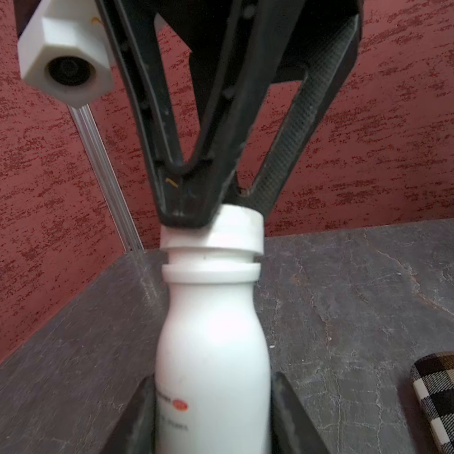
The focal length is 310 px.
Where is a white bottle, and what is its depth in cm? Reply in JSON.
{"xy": [211, 354], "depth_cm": 7.6}
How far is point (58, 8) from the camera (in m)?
0.123
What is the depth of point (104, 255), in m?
0.747
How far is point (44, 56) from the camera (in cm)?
12.8
